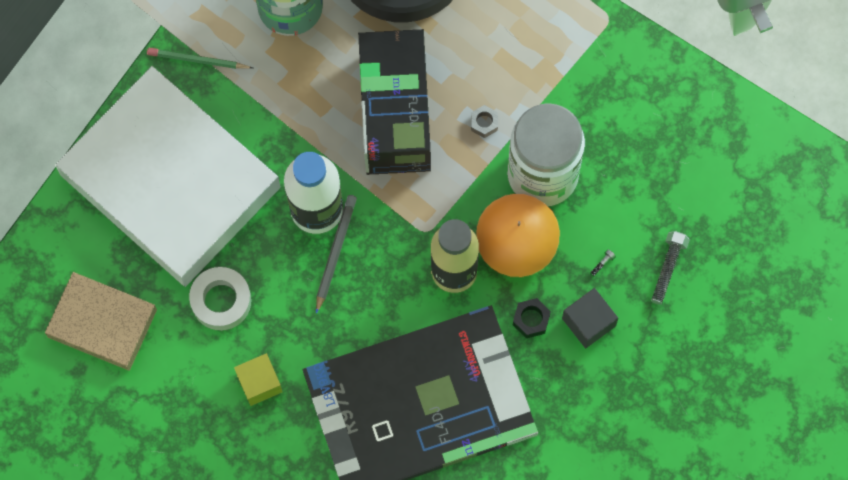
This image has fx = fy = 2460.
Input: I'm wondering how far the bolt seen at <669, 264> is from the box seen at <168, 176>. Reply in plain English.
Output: The distance is about 0.48 m.
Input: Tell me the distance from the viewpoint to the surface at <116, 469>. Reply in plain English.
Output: The depth is 2.30 m.
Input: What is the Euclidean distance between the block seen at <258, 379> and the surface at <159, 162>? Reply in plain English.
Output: I get 0.23 m.
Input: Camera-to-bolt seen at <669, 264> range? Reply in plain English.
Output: The depth is 2.34 m.
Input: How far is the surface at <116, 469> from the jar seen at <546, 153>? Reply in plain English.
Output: I'd say 0.50 m.
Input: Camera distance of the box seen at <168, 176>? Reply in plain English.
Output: The depth is 2.34 m.
